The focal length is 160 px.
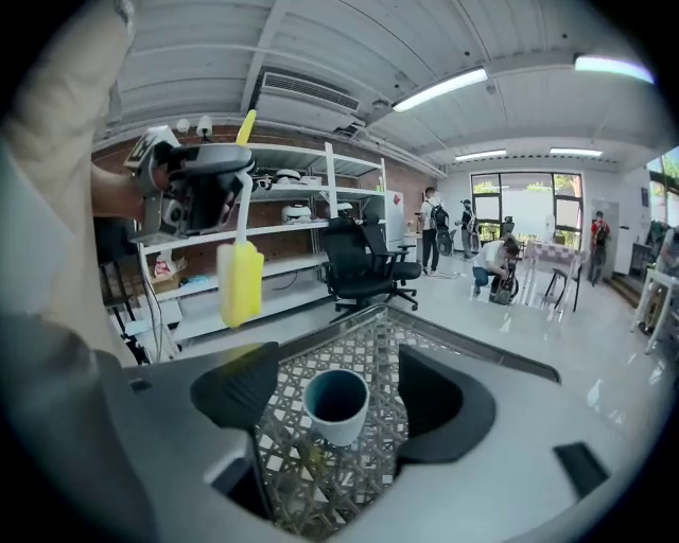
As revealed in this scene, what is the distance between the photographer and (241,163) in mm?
142

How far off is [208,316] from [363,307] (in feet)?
5.685

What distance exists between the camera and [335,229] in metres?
1.818

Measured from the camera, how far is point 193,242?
1090 millimetres

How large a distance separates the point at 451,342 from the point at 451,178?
602.5 centimetres

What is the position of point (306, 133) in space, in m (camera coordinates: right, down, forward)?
(-0.502, -2.075, 2.016)

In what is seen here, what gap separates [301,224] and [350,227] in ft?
1.876

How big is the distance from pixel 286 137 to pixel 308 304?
243.5 centimetres

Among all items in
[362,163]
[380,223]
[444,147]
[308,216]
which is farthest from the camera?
[444,147]

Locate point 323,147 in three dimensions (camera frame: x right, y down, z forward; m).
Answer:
(-0.256, -1.961, 2.260)

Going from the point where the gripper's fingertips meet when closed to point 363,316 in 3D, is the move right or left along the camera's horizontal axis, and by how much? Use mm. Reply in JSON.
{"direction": "right", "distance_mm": 94}

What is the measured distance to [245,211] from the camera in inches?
6.33

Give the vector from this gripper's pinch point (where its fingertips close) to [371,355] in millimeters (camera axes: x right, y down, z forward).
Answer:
(94, 179, 279)

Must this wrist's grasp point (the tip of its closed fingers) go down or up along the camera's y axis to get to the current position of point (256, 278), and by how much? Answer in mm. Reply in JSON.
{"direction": "up", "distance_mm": 41}

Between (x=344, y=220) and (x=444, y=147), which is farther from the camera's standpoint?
(x=444, y=147)

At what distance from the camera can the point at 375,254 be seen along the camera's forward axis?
175.0 centimetres

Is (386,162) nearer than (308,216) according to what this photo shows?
No

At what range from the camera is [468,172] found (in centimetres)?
374.5

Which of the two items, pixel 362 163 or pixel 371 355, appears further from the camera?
pixel 362 163

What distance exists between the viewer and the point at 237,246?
0.148 metres

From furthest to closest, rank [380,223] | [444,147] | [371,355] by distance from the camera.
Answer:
[444,147]
[380,223]
[371,355]

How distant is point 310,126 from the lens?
1.941 metres

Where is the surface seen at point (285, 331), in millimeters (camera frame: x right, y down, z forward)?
(-537, 650, 1523)

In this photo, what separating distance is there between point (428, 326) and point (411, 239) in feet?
9.808

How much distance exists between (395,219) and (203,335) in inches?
123.21

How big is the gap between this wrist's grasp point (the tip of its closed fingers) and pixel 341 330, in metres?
0.408

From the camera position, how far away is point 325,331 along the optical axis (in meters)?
0.470
